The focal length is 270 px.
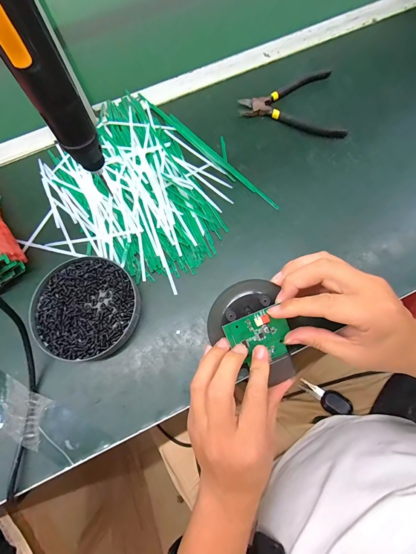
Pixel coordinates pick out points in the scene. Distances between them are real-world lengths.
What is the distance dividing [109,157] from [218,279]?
0.746ft

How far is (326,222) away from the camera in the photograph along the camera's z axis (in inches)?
13.30

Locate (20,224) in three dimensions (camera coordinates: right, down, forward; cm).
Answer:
(-24.4, -6.8, 35.3)

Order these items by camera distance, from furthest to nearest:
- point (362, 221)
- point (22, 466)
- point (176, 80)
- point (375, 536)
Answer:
1. point (176, 80)
2. point (362, 221)
3. point (22, 466)
4. point (375, 536)

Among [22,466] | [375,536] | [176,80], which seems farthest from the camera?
[176,80]

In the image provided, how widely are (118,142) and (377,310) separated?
14.73 inches

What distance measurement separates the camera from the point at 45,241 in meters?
0.341

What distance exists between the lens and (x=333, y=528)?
25.2cm

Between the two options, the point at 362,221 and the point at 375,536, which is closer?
the point at 375,536

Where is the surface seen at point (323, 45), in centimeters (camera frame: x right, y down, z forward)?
(18.1, -36.4, 42.7)

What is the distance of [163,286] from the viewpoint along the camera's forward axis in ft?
1.036

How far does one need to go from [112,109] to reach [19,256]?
25.4cm

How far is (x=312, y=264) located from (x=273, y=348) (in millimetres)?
92

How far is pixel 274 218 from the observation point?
1.118 feet

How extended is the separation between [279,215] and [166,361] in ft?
0.722

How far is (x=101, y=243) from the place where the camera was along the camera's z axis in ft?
1.090

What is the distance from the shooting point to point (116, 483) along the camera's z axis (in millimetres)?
625

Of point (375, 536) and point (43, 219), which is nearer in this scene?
point (375, 536)

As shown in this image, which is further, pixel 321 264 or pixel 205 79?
pixel 205 79

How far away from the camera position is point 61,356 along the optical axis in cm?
27.7

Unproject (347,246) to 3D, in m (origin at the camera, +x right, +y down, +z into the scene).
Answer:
(0.167, -0.036, 0.325)

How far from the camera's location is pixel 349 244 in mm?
326

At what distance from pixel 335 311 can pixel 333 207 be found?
0.578ft
